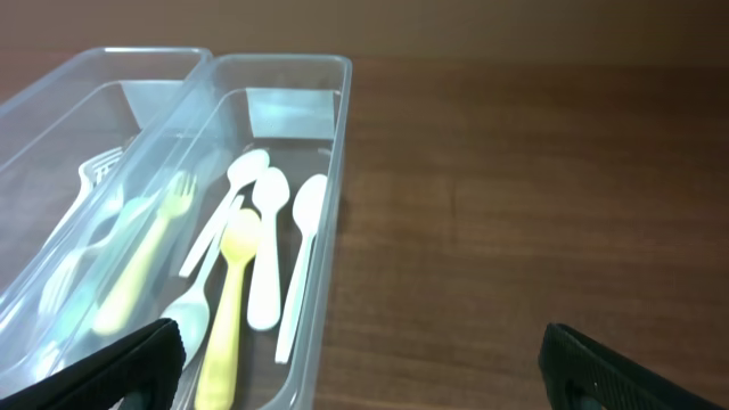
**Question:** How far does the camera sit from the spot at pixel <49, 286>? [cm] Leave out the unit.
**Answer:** 27

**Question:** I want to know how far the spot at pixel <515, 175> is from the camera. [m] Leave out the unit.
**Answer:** 0.37

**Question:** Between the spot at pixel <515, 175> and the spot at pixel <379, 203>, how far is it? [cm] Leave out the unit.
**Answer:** 14

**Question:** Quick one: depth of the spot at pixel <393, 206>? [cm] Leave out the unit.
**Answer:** 34

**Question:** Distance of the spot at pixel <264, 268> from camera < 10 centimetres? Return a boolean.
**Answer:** False

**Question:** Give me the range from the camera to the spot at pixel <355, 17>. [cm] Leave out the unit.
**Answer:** 54

